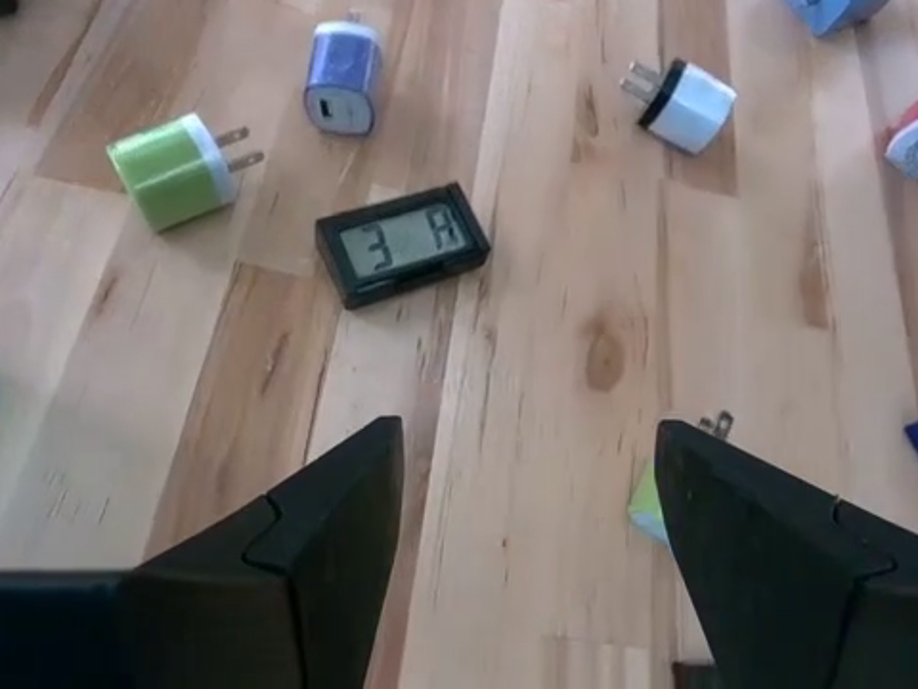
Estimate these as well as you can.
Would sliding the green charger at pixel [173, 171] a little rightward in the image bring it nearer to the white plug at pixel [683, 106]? yes
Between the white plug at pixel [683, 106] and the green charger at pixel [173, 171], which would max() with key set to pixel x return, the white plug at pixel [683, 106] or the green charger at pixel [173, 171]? the white plug
